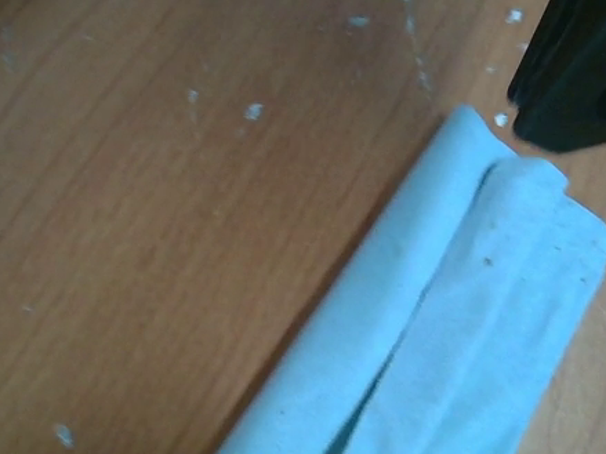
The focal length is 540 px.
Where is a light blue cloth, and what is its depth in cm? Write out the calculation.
Location: (414, 377)
Edge pixels: (326, 296), (522, 431)
Size in the image = √((522 - 326)² + (431 - 296)²) = 238 px
Real size ≈ 6.7 cm
Distance = focal length · real size / size in the image = 540 · 6.7 / 238 = 15.2 cm
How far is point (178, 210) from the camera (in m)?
0.15
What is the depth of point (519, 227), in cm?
15.7
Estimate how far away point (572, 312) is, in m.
0.16
